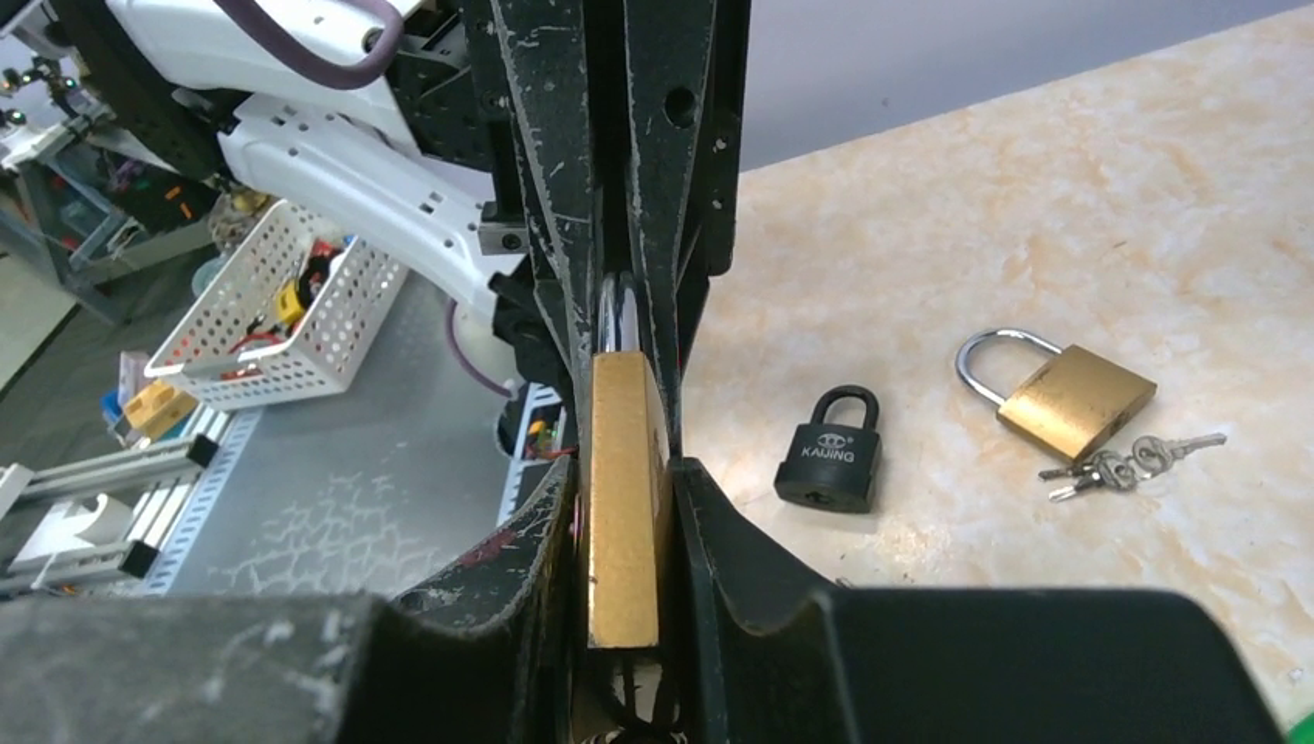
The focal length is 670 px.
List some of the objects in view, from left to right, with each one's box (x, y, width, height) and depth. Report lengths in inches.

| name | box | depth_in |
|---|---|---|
| white plastic basket | [146, 202, 262, 209] | 25.7 |
| black padlock | [775, 384, 107, 129] | 15.6 |
| silver key | [1049, 451, 90, 51] | 14.0 |
| silver key | [1131, 432, 96, 47] | 13.9 |

